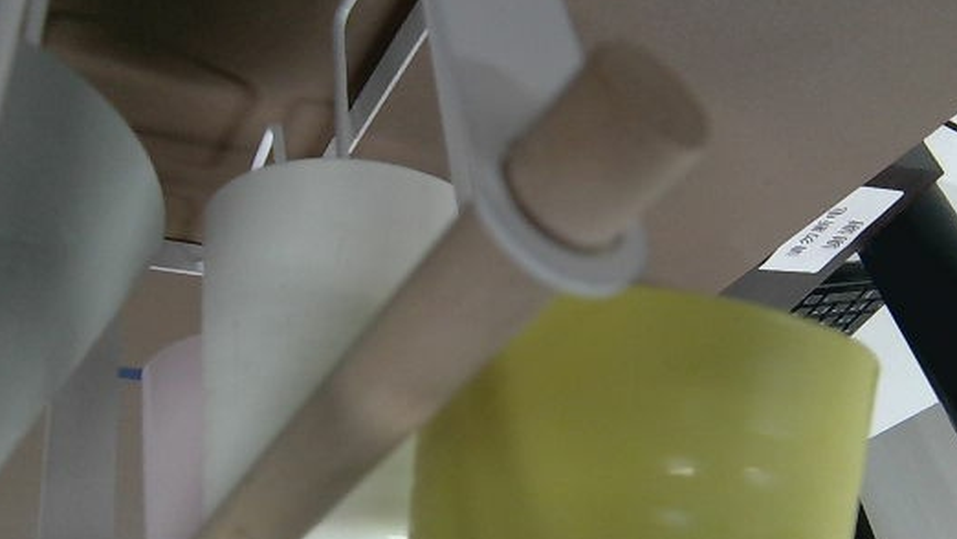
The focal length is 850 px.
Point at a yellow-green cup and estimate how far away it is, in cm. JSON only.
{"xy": [638, 488], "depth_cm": 11.0}
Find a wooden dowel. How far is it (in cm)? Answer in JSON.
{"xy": [466, 297], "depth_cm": 8.5}
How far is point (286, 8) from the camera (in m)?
0.25
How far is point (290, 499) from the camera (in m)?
0.12
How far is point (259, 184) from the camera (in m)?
0.19
